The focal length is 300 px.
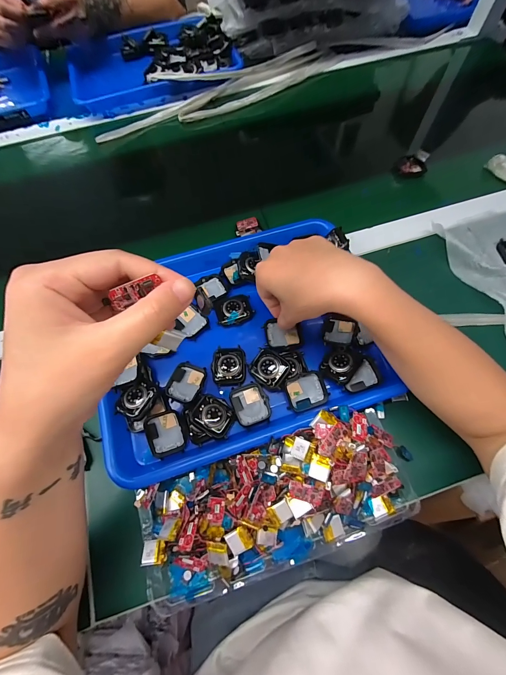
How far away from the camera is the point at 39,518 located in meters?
0.174

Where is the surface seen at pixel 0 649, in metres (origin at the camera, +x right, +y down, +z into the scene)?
(-0.163, 0.201, 0.191)

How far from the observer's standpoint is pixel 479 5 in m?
0.591

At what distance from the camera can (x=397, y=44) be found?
61.1 cm

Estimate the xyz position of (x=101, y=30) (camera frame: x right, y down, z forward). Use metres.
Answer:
(-0.311, -0.629, 0.608)

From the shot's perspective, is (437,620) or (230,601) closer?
(437,620)

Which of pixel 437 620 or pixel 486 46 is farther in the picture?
pixel 486 46

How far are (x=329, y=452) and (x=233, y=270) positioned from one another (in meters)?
0.243

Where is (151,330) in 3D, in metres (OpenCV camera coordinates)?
(-0.049, -0.004, 0.143)

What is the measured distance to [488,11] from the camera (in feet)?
1.888

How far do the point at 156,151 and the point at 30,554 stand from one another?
1.058 metres

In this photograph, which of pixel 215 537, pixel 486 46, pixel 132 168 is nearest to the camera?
pixel 215 537

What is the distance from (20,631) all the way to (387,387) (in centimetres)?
34.9

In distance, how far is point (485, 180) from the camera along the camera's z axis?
463mm

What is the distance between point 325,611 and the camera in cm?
24.5

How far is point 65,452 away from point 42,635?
149 millimetres

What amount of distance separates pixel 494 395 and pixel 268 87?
25.37 inches

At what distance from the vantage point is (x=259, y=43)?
589mm

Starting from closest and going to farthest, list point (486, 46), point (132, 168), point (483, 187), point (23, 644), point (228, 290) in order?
point (23, 644) → point (228, 290) → point (483, 187) → point (486, 46) → point (132, 168)

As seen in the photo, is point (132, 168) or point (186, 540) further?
point (132, 168)

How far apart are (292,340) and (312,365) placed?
0.119ft

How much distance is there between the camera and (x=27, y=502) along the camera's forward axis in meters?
0.163

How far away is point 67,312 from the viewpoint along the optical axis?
0.136 metres
